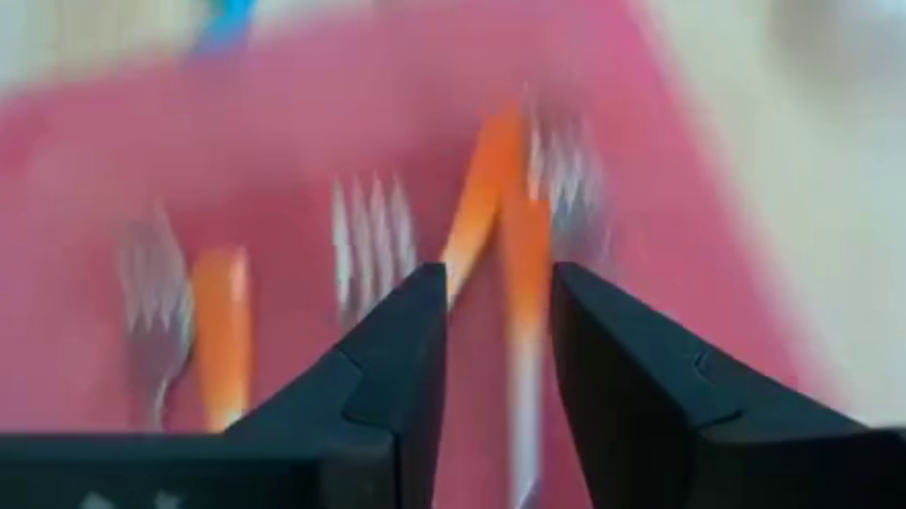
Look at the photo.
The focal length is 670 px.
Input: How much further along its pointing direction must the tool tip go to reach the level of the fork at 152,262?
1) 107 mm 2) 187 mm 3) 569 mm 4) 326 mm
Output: 1)
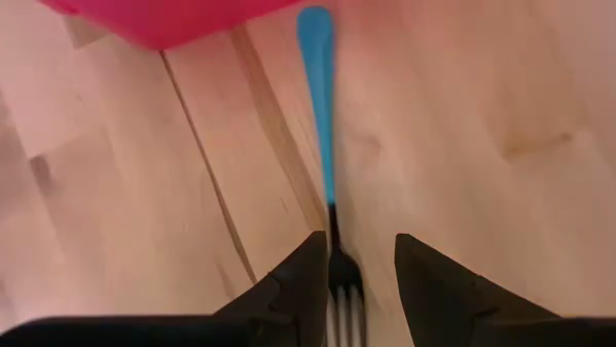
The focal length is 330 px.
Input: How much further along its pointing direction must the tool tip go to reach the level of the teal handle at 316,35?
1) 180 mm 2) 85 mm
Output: 2)
